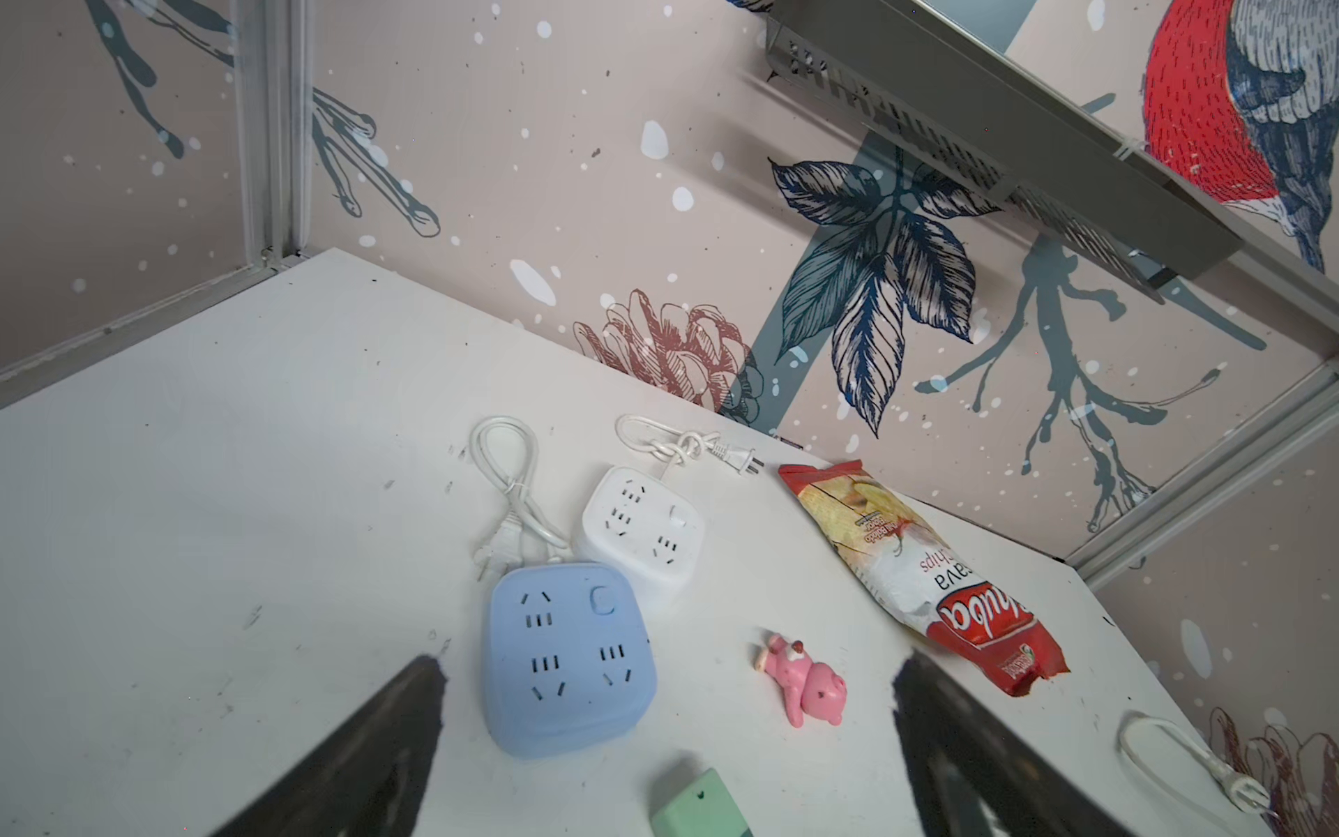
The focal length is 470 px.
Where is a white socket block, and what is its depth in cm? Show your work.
Location: (644, 527)
Edge pixels: (592, 495), (690, 578)
Span in the image = sqrt((690 - 592)^2 + (578 - 495)^2) = 128 px
True span: about 9.8 cm
Distance = focal length * true span / span in the image = 470 * 9.8 / 128 = 36.0 cm
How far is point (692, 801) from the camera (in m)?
0.254
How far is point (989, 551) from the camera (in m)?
0.657
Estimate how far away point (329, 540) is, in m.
0.298
